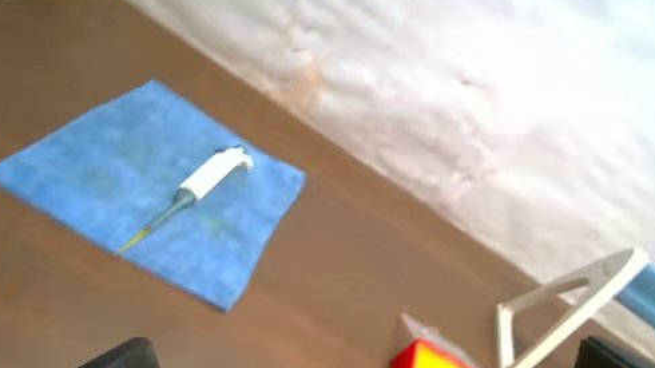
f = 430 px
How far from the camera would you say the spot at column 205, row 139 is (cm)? About 69.3 centimetres.
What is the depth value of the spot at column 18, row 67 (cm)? About 60.7 centimetres.
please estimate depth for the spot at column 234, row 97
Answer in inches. That's 32.2 inches.
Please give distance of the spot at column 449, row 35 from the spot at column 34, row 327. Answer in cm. It's about 70.9 centimetres.
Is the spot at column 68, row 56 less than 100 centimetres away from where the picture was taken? yes
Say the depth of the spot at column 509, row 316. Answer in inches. Close to 30.1 inches.
